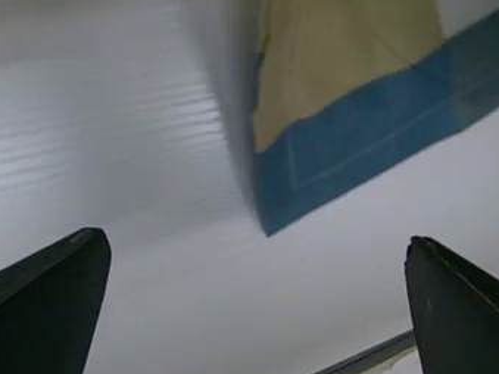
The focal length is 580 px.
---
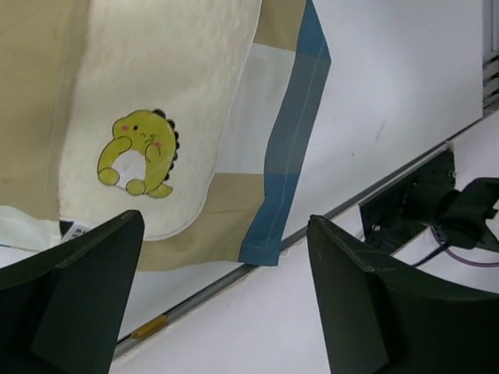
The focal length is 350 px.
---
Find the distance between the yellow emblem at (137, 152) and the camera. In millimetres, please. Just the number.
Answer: 228
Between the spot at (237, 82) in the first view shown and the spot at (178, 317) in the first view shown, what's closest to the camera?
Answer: spot at (237, 82) in the first view shown
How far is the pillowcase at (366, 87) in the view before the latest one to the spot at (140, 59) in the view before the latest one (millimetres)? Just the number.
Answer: 104
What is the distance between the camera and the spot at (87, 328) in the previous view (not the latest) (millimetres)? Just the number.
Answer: 140
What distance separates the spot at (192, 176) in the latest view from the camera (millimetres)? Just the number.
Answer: 256
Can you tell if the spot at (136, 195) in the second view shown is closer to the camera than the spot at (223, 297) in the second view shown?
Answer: yes
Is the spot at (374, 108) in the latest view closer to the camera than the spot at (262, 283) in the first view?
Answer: no
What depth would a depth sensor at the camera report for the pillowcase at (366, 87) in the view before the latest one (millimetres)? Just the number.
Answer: 259
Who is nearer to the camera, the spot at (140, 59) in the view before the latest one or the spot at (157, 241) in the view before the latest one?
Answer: spot at (140, 59) in the view before the latest one
